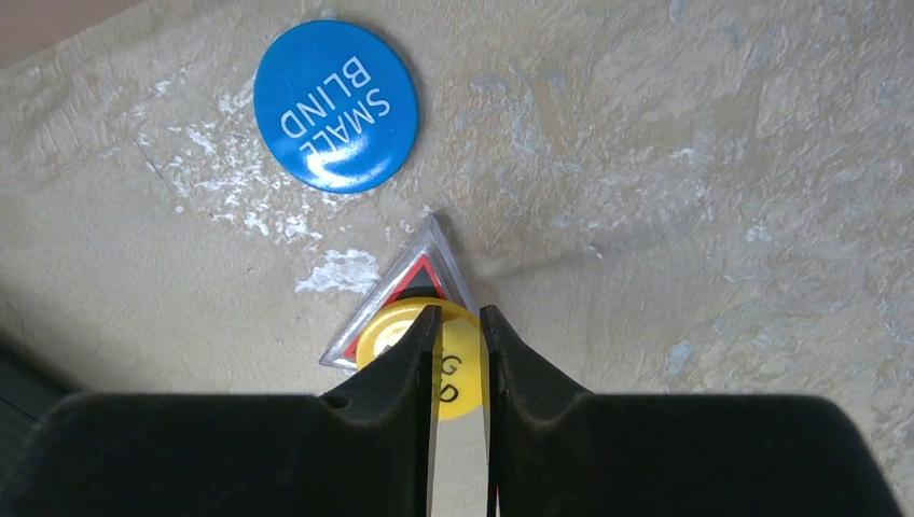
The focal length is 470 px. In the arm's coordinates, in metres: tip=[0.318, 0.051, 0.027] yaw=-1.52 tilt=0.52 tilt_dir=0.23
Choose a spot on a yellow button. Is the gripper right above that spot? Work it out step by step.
Yellow button: pixel (461, 390)
Spot straight below the gripper: (464, 296)
Error right in the image ≈ 0.001 m
Error up in the image ≈ -0.025 m
Image right, in the arm's axes = (cos(yaw), sin(yaw)) = (cos(-1.52), sin(-1.52)) = (0.051, -0.999)
Image up, in the arm's axes = (-sin(yaw), cos(yaw)) = (0.999, 0.051)
Move = error right × image right + error up × image up = 0.001 × (0.051, -0.999) + (-0.025) × (0.999, 0.051) = (-0.025, -0.002) m
Goal = tip + move = (0.318, 0.051) + (-0.025, -0.002) = (0.293, 0.049) m
Distance to move = √((-0.025)² + (-0.002)²) = 0.025 m
Lined up (within 0.02 m)? 0.025 ≥ 0.02, so no
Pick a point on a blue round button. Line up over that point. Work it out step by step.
Blue round button: pixel (334, 91)
Spot straight below the gripper: (464, 296)
Error right in the image ≈ -0.038 m
Error up in the image ≈ 0.066 m
Image right, in the arm's axes = (cos(yaw), sin(yaw)) = (cos(-1.52), sin(-1.52)) = (0.051, -0.999)
Image up, in the arm's axes = (-sin(yaw), cos(yaw)) = (0.999, 0.051)
Move = error right × image right + error up × image up = -0.038 × (0.051, -0.999) + 0.066 × (0.999, 0.051) = (0.064, 0.041) m
Goal = tip + move = (0.318, 0.051) + (0.064, 0.041) = (0.382, 0.092) m
Distance to move = √(0.064² + 0.041²) = 0.076 m
Lined up before the move (within 0.02 m)? 0.076 ≥ 0.02, so no
